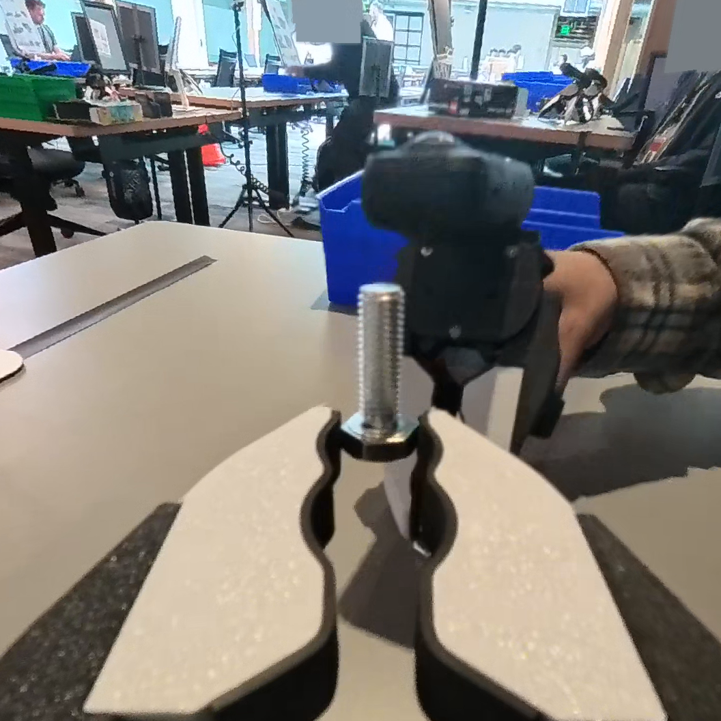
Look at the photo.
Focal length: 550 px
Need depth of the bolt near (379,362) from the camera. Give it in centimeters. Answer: 11.8 cm.
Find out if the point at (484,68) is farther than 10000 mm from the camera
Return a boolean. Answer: False
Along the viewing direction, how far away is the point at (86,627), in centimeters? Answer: 6.9 cm.
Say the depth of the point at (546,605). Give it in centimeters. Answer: 7.1 cm.
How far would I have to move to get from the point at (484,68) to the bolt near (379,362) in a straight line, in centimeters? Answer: 491.7 cm.
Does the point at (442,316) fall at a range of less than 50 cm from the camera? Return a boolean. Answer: True
